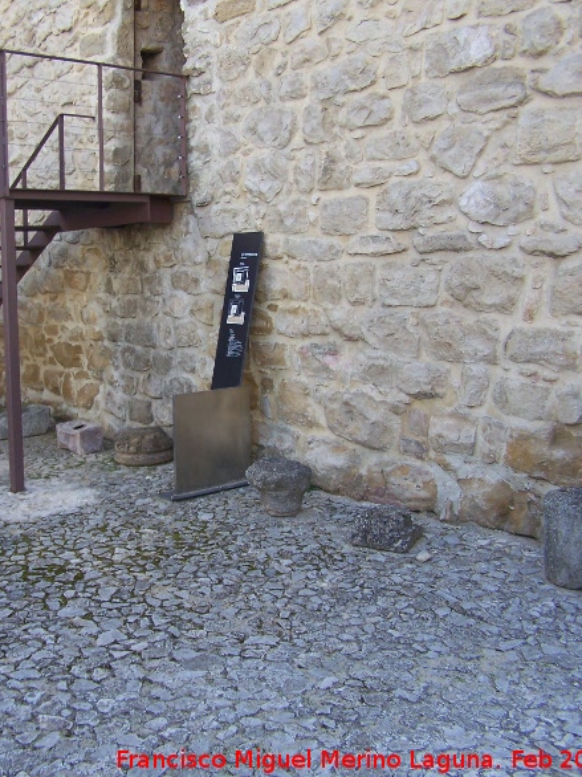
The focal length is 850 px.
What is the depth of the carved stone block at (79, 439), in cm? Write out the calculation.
Opposite edges: (56, 437), (103, 437)
True size: about 38.3 cm
Size in the image = 103 - 56 = 47 px
Depth = focal length * true size / size in the image = 850 * 38.3 / 47 = 692.7 cm
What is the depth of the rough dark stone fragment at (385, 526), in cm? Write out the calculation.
Opposite edges: (354, 522), (421, 534)
True size: about 36.1 cm
Size in the image = sqrt((421 - 354)^2 + (534 - 522)^2) = 68 px
Depth = focal length * true size / size in the image = 850 * 36.1 / 68 = 451.2 cm
